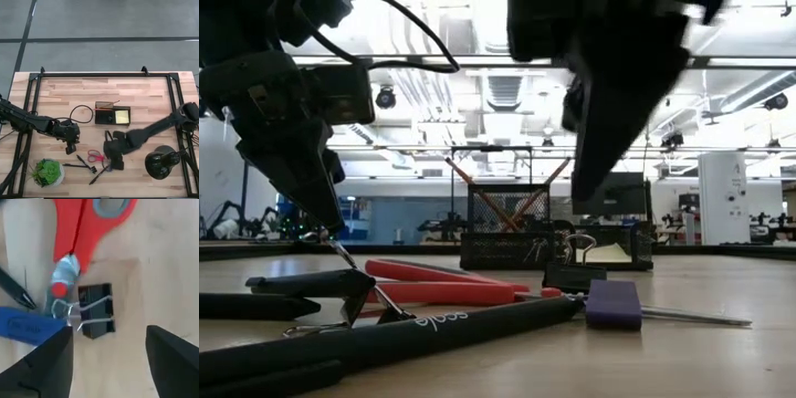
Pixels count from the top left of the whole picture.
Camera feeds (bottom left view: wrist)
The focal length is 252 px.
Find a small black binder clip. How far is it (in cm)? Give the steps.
Location: (96, 312)
Opposite edges: (53, 315), (113, 310)
Apparent size = √((113 − 53)² + (315 − 310)²) = 60 px
Physical size ≈ 3.9 cm
Distance = focal length × physical size / apparent size = 252 × 3.9 / 60 = 16.4 cm
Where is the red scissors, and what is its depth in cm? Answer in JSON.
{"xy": [85, 205], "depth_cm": 15.8}
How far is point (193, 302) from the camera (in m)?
0.164
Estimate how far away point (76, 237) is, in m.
0.164
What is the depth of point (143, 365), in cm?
16.7
